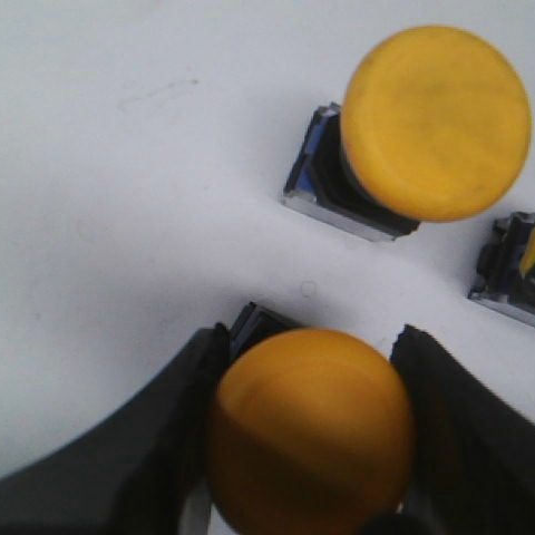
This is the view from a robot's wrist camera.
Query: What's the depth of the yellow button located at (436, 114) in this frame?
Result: 0.104m.
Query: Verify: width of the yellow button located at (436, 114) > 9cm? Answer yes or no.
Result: No.
